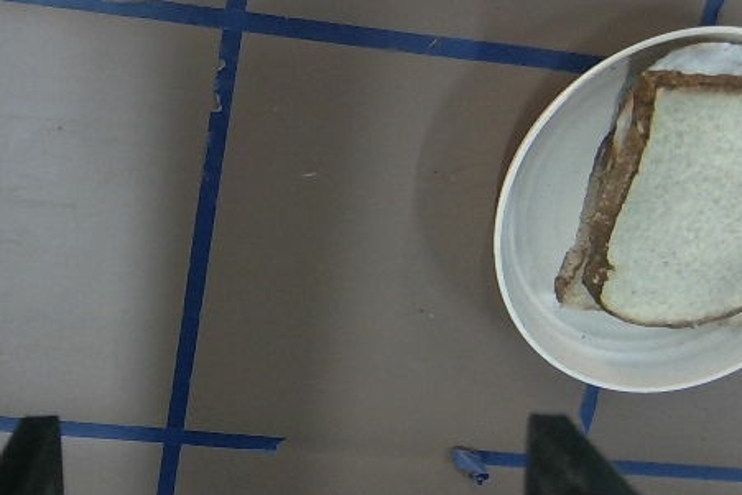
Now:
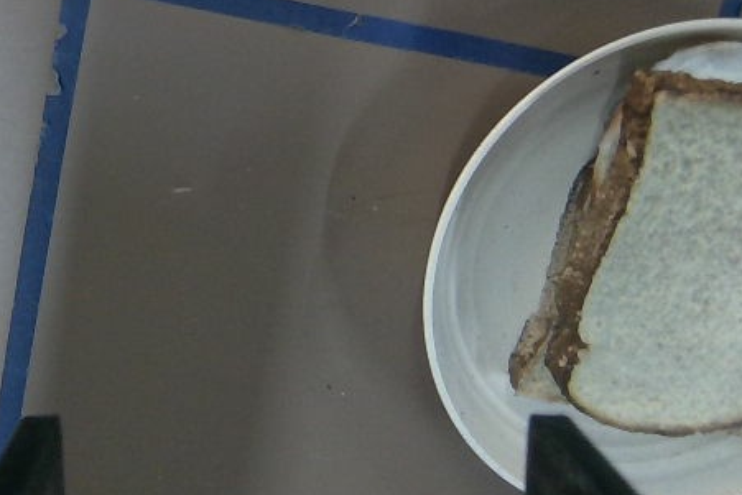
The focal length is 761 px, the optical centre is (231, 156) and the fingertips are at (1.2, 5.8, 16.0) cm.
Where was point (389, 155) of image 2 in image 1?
[462, 138]
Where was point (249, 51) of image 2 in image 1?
[357, 69]
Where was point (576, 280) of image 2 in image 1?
[604, 221]
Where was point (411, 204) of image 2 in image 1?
[479, 173]
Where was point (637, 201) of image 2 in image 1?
[645, 163]
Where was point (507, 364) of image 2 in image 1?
[553, 285]
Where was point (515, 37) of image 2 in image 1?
[553, 45]
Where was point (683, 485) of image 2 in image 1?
[688, 366]
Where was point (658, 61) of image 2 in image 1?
[658, 59]
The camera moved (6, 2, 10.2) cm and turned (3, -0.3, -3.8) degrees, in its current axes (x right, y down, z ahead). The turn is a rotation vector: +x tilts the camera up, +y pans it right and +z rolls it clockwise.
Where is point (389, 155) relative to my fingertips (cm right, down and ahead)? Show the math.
Same point in image 1: (462, 138)
Lens distortion: small
Without the rotation = (462, 138) rotated by (-3, 0.3, 3.8) degrees = (466, 193)
Disparity in x = 466 − 389 = 77 px
Pixels from centre = 466 − 231 = 235 px
Depth = (focal length × move right − pixels from centre × move ahead) ÷ disparity = (761 × 6 − 235 × 10.2) ÷ 77 = (4566 − 2397) ÷ 77 = 2169 ÷ 77 = 28.2 cm
Right of the camera = (x − centre x) × depth ÷ focal length = (389 − 231) × 28.2 ÷ 761 = 5.9 cm
Down from the camera = (y − centre y) × depth ÷ focal length = (155 − 156) × 28.2 ÷ 761 = 0.0 cm
Offset = (right, down, depth) − fingertips = (5.9, 0.0, 28.2) − (1.2, 5.8, 16.0) = (4.7, -5.8, 12.2) cm
Between the fingers? no
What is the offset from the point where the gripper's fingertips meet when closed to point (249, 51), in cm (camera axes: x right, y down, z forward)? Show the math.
Same point in image 1: (357, 69)
Lens distortion: small
Without the rotation = (357, 69) rotated by (-3, 0.3, 3.8) degrees = (365, 118)
Disparity in x = 365 − 249 = 116 px
Pixels from centre = 365 − 231 = 134 px
Depth = (focal length × move right − pixels from centre × move ahead) ÷ disparity = (761 × 6 − 134 × 10.2) ÷ 116 = (4566 − 1366.8) ÷ 116 = 3199.2 ÷ 116 = 27.6 cm
Right of the camera = (x − centre x) × depth ÷ focal length = (249 − 231) × 27.6 ÷ 761 = 0.7 cm
Down from the camera = (y − centre y) × depth ÷ focal length = (51 − 156) × 27.6 ÷ 761 = -3.8 cm
Offset = (right, down, depth) − fingertips = (0.7, -3.8, 27.6) − (1.2, 5.8, 16.0) = (-0.5, -9.6, 11.6) cm
Between the fingers? no
